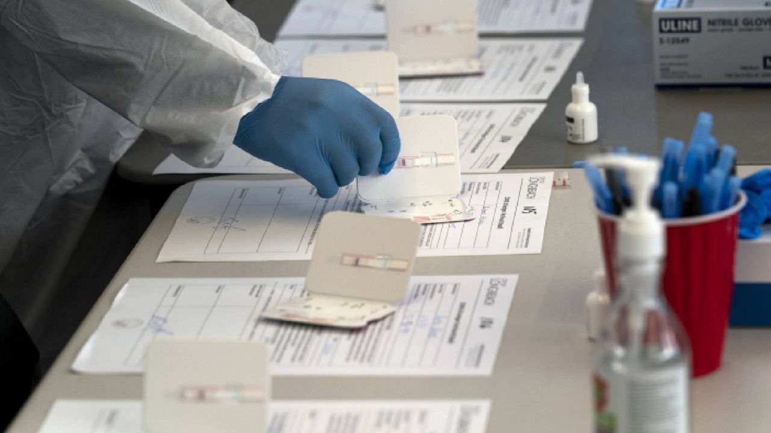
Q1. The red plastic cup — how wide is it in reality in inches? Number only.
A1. 3.8

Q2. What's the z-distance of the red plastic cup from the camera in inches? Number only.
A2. 37.9

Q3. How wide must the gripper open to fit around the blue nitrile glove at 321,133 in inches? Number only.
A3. 3.8

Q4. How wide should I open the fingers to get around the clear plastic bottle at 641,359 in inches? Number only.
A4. 2.0

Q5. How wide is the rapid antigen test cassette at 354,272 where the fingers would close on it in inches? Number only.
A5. 3.2

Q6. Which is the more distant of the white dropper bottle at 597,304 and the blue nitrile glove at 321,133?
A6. blue nitrile glove

